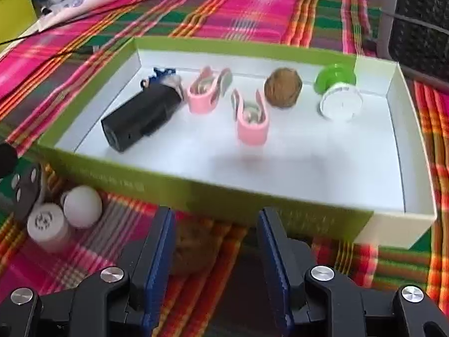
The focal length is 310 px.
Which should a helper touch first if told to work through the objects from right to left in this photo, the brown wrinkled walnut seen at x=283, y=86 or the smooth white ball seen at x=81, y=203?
The brown wrinkled walnut.
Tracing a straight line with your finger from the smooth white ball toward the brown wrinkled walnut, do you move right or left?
Right.
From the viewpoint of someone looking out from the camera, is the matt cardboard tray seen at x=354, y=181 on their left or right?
Right.
